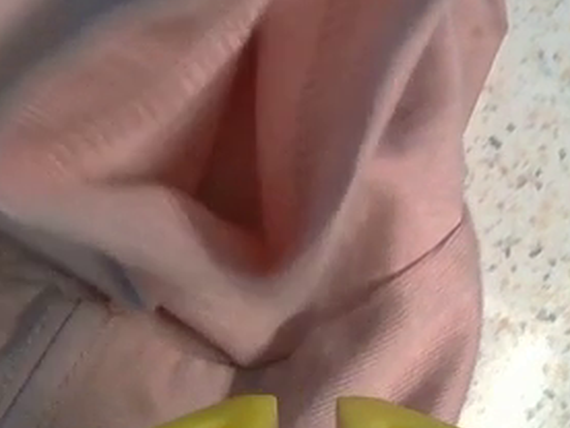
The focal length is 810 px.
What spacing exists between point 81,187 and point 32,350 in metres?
0.033

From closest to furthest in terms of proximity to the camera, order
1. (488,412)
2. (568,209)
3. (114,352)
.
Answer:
(114,352)
(488,412)
(568,209)

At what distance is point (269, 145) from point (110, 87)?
1.04 inches

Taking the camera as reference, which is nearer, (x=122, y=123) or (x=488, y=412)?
(x=122, y=123)

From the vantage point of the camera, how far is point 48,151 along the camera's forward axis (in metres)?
0.113

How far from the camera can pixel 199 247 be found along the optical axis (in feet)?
0.404

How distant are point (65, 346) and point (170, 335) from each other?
1.8 cm

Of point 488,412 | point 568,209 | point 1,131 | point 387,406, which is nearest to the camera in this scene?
point 387,406

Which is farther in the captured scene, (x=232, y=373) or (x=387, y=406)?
(x=232, y=373)

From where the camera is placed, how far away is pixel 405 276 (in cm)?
13.0

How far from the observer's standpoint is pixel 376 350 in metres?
0.128

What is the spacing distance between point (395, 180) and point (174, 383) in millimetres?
51

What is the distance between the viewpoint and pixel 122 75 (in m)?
0.115

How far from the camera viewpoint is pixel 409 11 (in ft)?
0.377

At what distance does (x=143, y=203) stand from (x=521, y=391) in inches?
4.81

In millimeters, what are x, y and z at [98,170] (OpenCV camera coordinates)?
(-27, -6, 116)

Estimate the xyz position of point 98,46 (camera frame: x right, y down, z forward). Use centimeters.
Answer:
(-2.7, -2.4, 11.5)

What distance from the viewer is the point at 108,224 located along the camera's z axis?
117mm

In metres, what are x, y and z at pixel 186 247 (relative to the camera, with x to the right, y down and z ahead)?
(-0.015, 0.005, 0.122)

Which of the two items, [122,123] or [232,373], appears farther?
[232,373]

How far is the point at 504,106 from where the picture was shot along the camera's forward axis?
225 mm

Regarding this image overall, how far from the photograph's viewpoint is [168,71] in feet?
0.380
